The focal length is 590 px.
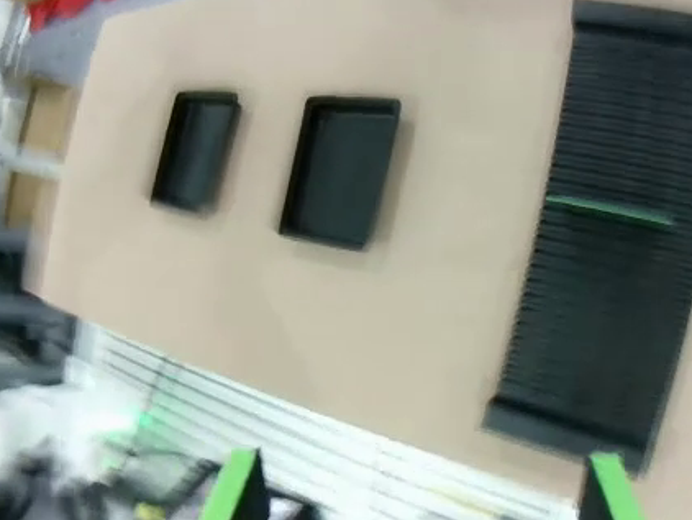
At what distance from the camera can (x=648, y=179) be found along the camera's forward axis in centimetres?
54.2

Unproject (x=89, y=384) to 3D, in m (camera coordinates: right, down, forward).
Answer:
(-0.536, 0.246, 1.112)

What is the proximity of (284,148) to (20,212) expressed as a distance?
1.722m

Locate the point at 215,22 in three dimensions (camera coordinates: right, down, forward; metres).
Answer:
(-0.223, -0.395, 0.906)

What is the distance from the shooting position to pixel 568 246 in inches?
22.75

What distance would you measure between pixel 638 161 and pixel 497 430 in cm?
31.8

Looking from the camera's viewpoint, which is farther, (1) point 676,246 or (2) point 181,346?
(2) point 181,346

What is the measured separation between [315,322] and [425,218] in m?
0.194

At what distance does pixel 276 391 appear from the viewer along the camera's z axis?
0.764m

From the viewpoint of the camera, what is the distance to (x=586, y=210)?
57.3cm

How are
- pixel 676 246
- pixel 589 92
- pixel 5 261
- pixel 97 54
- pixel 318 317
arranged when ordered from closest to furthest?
pixel 676 246 → pixel 589 92 → pixel 318 317 → pixel 97 54 → pixel 5 261

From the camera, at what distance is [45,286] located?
41.94 inches

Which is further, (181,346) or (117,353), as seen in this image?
(117,353)

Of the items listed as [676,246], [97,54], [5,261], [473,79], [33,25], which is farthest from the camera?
[33,25]

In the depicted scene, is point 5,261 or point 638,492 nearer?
point 638,492

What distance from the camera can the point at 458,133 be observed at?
67.6cm

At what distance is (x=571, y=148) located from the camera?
586mm

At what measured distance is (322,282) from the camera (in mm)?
746

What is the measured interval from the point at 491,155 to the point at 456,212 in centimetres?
7.8

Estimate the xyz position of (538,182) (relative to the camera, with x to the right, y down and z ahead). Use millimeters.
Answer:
(212, -88, 623)

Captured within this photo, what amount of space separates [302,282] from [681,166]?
18.89 inches

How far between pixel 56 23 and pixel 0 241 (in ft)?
5.079

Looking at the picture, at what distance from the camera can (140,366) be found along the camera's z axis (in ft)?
3.575
